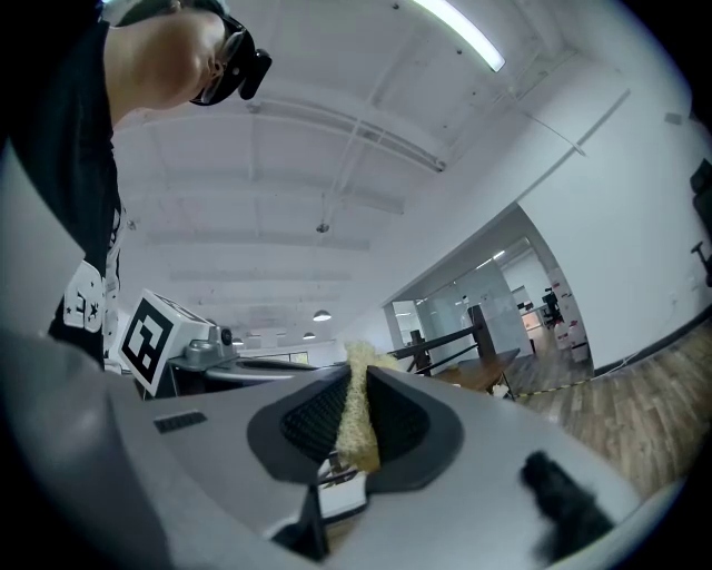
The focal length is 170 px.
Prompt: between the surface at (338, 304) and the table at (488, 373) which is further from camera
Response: Of the surface at (338, 304) and the table at (488, 373), the camera is farther from the surface at (338, 304).

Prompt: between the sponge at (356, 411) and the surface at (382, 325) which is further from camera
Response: Of the sponge at (356, 411) and the surface at (382, 325), the camera is farther from the surface at (382, 325).

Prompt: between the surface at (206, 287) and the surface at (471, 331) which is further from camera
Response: Of the surface at (206, 287) and the surface at (471, 331), the camera is farther from the surface at (206, 287).

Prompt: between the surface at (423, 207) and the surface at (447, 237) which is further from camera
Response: Of the surface at (423, 207) and the surface at (447, 237), the camera is farther from the surface at (423, 207).

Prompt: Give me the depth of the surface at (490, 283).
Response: The surface at (490, 283) lies at roughly 11.3 ft from the camera.

